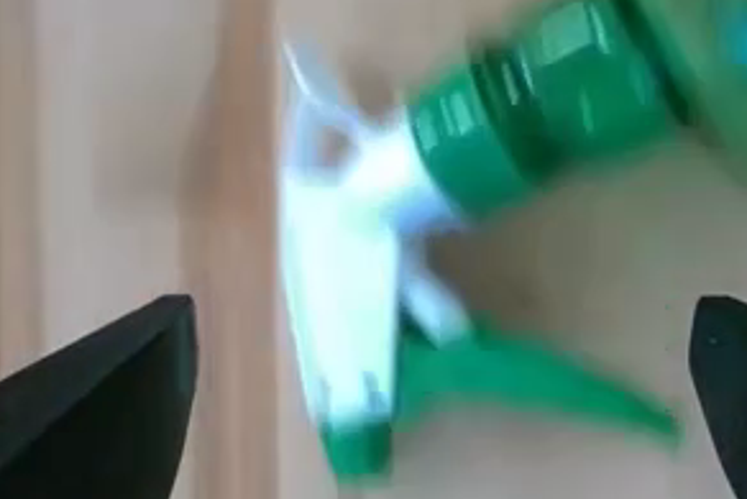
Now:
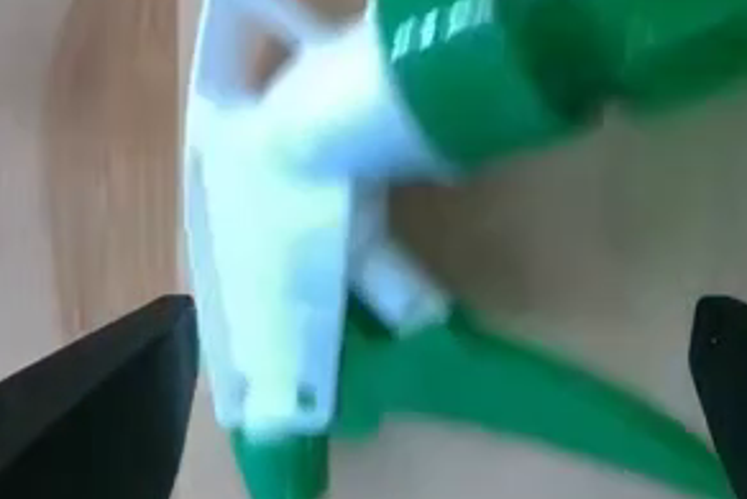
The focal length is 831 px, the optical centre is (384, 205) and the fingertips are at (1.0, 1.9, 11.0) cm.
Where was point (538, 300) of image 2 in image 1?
[546, 316]
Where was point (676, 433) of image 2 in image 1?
[651, 401]
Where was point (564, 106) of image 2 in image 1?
[534, 172]
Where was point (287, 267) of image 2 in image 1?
[355, 297]
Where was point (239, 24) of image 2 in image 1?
[316, 127]
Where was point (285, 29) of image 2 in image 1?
[349, 130]
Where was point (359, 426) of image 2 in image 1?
[414, 416]
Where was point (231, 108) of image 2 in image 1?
[311, 186]
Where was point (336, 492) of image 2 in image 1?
[399, 472]
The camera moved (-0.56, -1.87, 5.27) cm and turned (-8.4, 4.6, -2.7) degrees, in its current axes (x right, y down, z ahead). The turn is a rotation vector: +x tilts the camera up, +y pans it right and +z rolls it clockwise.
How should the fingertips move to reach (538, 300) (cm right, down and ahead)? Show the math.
In image 1: (546, 316)
Lens distortion: small
Corrected for the turn = (546, 316) rotated by (8.4, -4.6, 2.7) degrees = (474, 199)
Disparity in y = 199 − 300 = -101 px
Pixels from centre = 199 − 205 = -6 px
Depth = (focal length × move down − pixels from centre × move ahead) / disparity = (831 × (-1.87) − (-6) × 5.27) / (-101) = (-1553.97 − (-31.62)) / (-101) = -1522.35 / (-101) = 15.1 cm
Right of the camera = (x − centre x) × depth / focal length = (538 − 384) × 15.1 / 831 = 2.8 cm
Down from the camera = (y − centre y) × depth / focal length = (300 − 205) × 15.1 / 831 = 1.7 cm
Offset = (right, down, depth) − fingertips = (2.8, 1.7, 15.1) − (1.0, 1.9, 11.0) = (1.8, -0.2, 4.1) cm
Would closing now pinch that exact spot? no
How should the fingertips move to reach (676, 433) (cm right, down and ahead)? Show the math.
In image 1: (651, 401)
Lens distortion: small
Corrected for the turn = (651, 401) rotated by (8.4, -4.6, 2.7) degrees = (567, 283)
Disparity in y = 283 − 433 = -150 px
Pixels from centre = 283 − 205 = 78 px
Depth = (focal length × move down − pixels from centre × move ahead) / disparity = (831 × (-1.87) − 78 × 5.27) / (-150) = (-1553.97 − 411.06) / (-150) = -1965.03 / (-150) = 13.1 cm
Right of the camera = (x − centre x) × depth / focal length = (676 − 384) × 13.1 / 831 = 4.6 cm
Down from the camera = (y − centre y) × depth / focal length = (433 − 205) × 13.1 / 831 = 3.6 cm
Offset = (right, down, depth) − fingertips = (4.6, 3.6, 13.1) − (1.0, 1.9, 11.0) = (3.6, 1.7, 2.1) cm
Would closing now pinch that exact spot? no
